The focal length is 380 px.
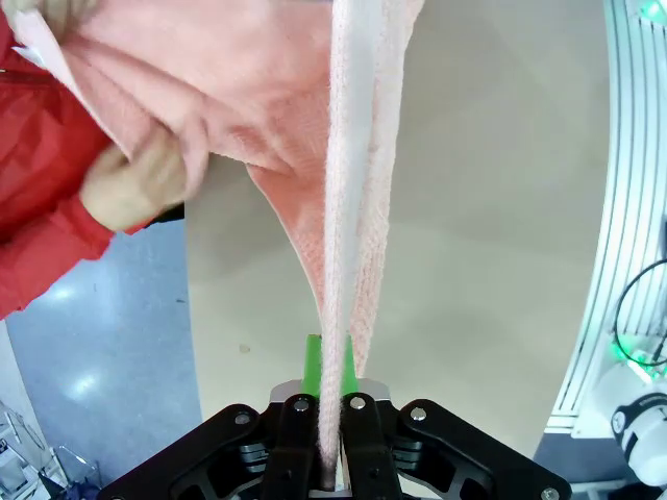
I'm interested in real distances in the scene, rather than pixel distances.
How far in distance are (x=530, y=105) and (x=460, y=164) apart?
0.403 feet

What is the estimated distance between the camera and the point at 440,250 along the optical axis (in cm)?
47.6

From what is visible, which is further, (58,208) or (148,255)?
(148,255)

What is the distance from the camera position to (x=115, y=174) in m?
0.354

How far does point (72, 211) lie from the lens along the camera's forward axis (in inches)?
13.91

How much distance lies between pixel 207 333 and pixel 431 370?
1.190 feet

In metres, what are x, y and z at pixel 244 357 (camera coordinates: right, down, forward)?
(-0.144, 0.167, 0.592)

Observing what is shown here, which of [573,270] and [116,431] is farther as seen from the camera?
[116,431]

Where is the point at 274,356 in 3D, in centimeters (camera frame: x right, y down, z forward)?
(-9.1, 15.9, 57.6)

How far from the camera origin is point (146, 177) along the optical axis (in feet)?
1.178

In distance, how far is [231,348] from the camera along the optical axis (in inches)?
23.37

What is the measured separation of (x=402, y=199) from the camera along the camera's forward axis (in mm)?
473

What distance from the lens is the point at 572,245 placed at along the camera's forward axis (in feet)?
1.402

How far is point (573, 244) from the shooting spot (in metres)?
0.427

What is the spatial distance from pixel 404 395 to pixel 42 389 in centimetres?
325.5

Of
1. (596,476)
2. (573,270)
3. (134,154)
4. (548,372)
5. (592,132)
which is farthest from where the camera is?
(596,476)

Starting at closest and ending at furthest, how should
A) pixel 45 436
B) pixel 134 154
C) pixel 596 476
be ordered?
pixel 134 154 → pixel 596 476 → pixel 45 436

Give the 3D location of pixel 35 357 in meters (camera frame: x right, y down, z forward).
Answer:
(-2.363, 0.812, 2.268)

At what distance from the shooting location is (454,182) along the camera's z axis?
1.481 ft

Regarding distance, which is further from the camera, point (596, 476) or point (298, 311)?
point (596, 476)

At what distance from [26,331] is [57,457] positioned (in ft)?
4.980

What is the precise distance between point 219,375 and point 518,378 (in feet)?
1.595

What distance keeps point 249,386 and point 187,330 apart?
50.16 inches
